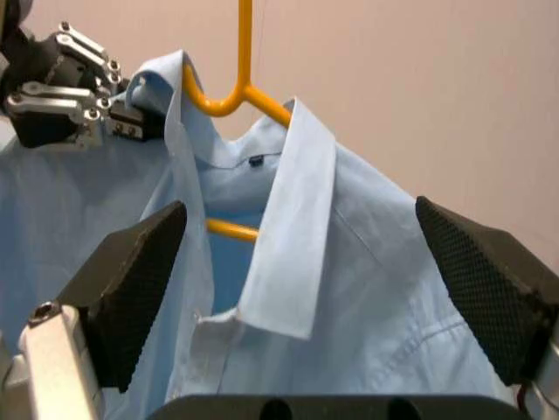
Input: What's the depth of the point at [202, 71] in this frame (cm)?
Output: From the lens, the point at [202, 71] is about 71.3 centimetres away.
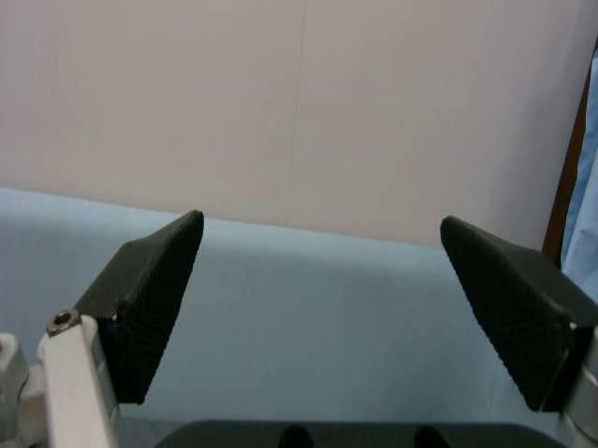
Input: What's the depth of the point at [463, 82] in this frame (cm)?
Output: From the lens, the point at [463, 82] is about 76.7 centimetres away.
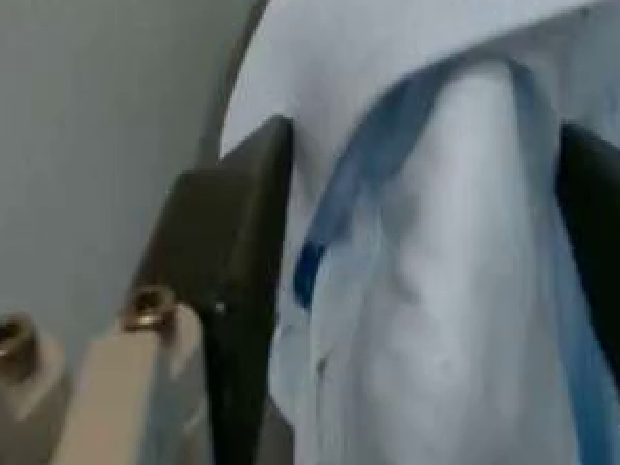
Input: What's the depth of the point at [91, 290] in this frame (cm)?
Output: From the lens, the point at [91, 290] is about 58.1 centimetres away.
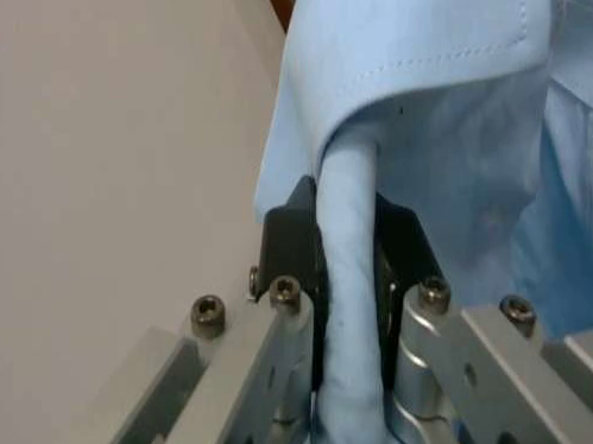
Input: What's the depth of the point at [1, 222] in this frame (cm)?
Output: From the lens, the point at [1, 222] is about 40.8 centimetres away.
